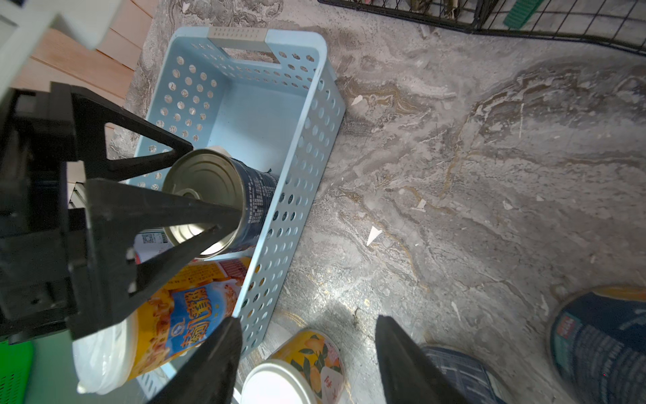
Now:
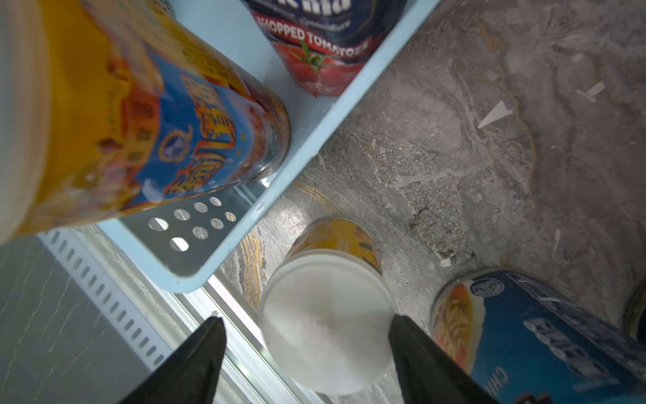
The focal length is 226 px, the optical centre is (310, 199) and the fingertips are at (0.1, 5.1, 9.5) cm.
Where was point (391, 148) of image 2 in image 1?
[323, 272]
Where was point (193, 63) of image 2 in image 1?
[193, 281]
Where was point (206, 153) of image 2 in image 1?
[195, 324]
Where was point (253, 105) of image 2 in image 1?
[228, 282]
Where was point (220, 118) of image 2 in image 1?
[201, 304]
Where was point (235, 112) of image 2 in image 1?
[214, 295]
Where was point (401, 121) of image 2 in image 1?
[323, 254]
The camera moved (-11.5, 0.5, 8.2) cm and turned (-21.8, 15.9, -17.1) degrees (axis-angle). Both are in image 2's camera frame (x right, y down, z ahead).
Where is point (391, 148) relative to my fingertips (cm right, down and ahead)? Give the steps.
Same point in image 1: (323, 272)
Lens distortion: small
With the camera's turn undone = (323, 272) rotated by (21.8, -15.9, 17.1) degrees = (251, 176)
Parallax in x = 251 - 391 = -140 px
Pixels from centre = 251 - 310 = -59 px
Depth = (focal length * move right - pixels from centre * move ahead) / parallax = (226 * (-11.5) - (-59) * 8.2) / (-140) = (-2599 - (-483.8)) / (-140) = -2115.2 / (-140) = 15.1 cm
Right of the camera ≈ 5.4 cm
Down from the camera ≈ -3.2 cm
From the fingertips = (right, down, depth) - fingertips = (5.4, -3.2, 15.1) - (0.1, 5.1, 9.5) = (5.3, -8.3, 5.6) cm
Between the fingers? no
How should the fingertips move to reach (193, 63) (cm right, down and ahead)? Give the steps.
Same point in image 1: (193, 281)
Lens distortion: small
With the camera's turn undone = (193, 281) rotated by (21.8, -15.9, 17.1) degrees = (94, 145)
Parallax in x = 94 - 193 = -99 px
Pixels from centre = 94 - 310 = -216 px
Depth = (focal length * move right - pixels from centre * move ahead) / parallax = (226 * (-11.5) - (-216) * 8.2) / (-99) = (-2599 - (-1771.2)) / (-99) = -827.8 / (-99) = 8.4 cm
Right of the camera ≈ -4.3 cm
Down from the camera ≈ -4.7 cm
From the fingertips = (right, down, depth) - fingertips = (-4.3, -4.7, 8.4) - (0.1, 5.1, 9.5) = (-4.4, -9.8, -1.1) cm
Between the fingers? no
